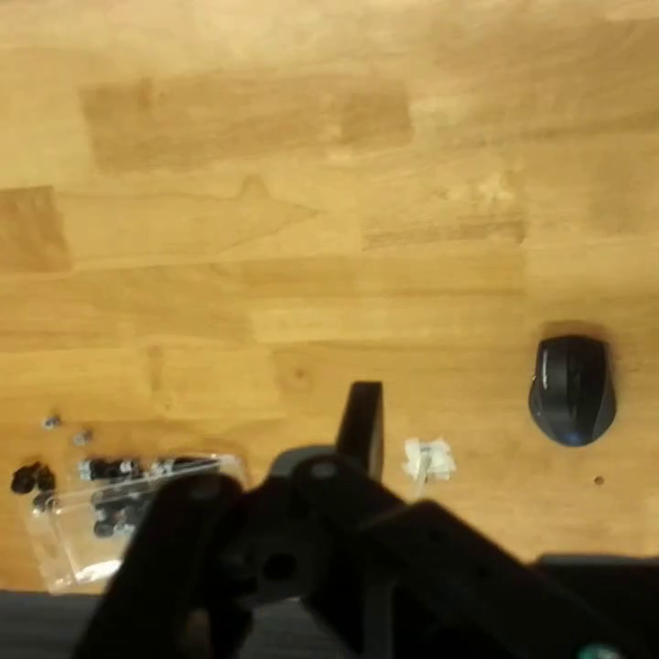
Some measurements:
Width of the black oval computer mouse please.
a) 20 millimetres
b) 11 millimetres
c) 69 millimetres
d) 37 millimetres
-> c
